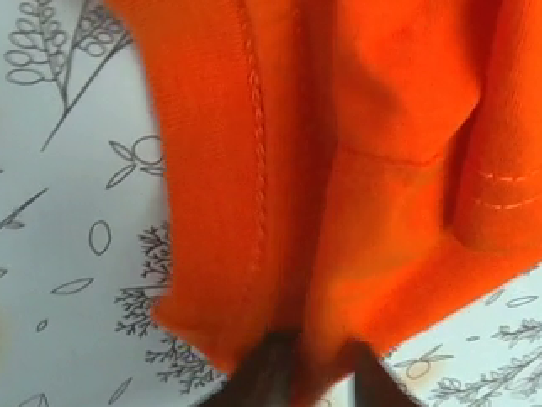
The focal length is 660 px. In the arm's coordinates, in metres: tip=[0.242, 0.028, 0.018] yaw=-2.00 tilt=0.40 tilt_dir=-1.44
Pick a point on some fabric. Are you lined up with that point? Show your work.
Fabric: at (414, 81)
Spot straight below the gripper: (315, 351)
Error right in the image ≈ 0.009 m
Error up in the image ≈ 0.069 m
Image right, in the arm's axes = (cos(yaw), sin(yaw)) = (cos(-2.00), sin(-2.00)) = (-0.416, -0.909)
Image up, in the arm's axes = (-sin(yaw), cos(yaw)) = (0.909, -0.416)
Move = error right × image right + error up × image up = 0.009 × (-0.416, -0.909) + 0.069 × (0.909, -0.416) = (0.059, -0.037) m
Goal = tip + move = (0.242, 0.028) + (0.059, -0.037) = (0.301, -0.009) m
Distance to move = √(0.059² + (-0.037)²) = 0.070 m
Lined up (within 0.02 m)? 0.070 ≥ 0.02, so no
